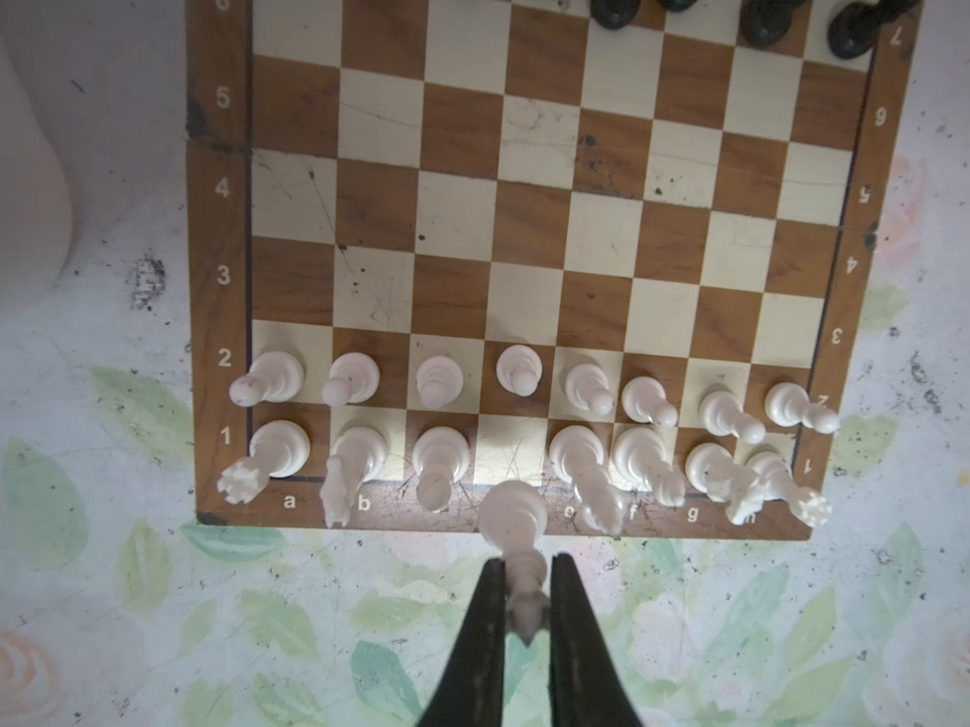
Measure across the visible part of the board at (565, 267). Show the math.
Actual span ≈ 24.0 cm
Opposite edges: (190, 267), (869, 267)
Apparent span = 869 - 190 = 679 px
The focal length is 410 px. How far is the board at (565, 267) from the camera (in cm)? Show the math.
Distance from the camera = focal length · actual span / apparent span = 410 · 24.0 / 679 = 14.5 cm
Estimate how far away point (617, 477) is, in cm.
15.8
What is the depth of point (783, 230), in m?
0.151
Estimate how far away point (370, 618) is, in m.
0.173
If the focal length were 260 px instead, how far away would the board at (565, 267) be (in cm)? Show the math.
Distance from the camera = focal length · actual span / apparent span = 260 · 24.0 / 679 = 9.2 cm
